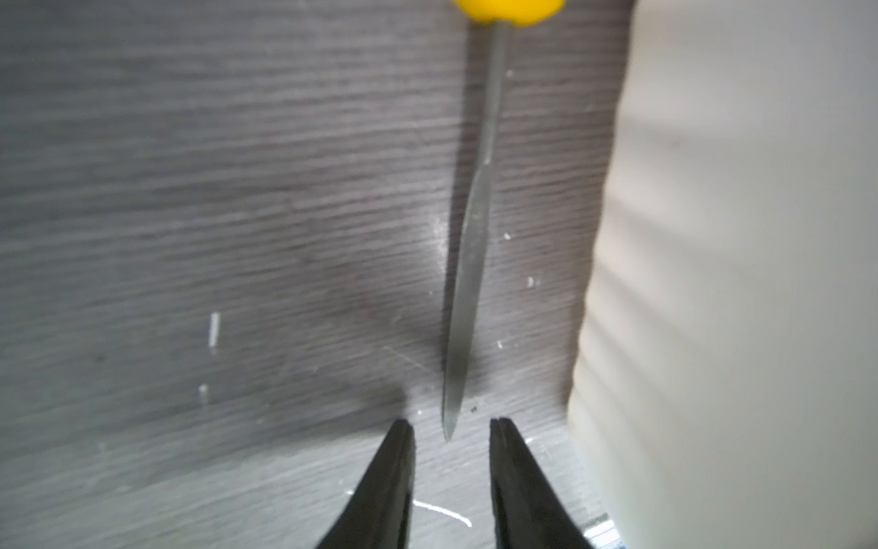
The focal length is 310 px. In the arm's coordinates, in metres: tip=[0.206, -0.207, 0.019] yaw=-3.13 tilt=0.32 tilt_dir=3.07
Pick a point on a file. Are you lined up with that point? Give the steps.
File: at (468, 266)
Going straight down, the gripper lands at: (439, 415)
Gap right in the picture ≈ 0.008 m
Gap up in the picture ≈ 0.053 m
Picture right, in the arm's axes = (cos(yaw), sin(yaw)) = (cos(-3.13), sin(-3.13)) = (-1.000, -0.012)
Picture up, in the arm's axes = (-sin(yaw), cos(yaw)) = (0.012, -1.000)
Move = gap right × picture right + gap up × picture up = 0.008 × (-1.000, -0.012) + 0.053 × (0.012, -1.000) = (-0.007, -0.053) m
Target = tip + move = (0.206, -0.207) + (-0.007, -0.053) = (0.199, -0.260) m
Length of the move = √((-0.007)² + (-0.053)²) = 0.053 m
Lined up (within 0.02 m)? 0.053 ≥ 0.02, so no
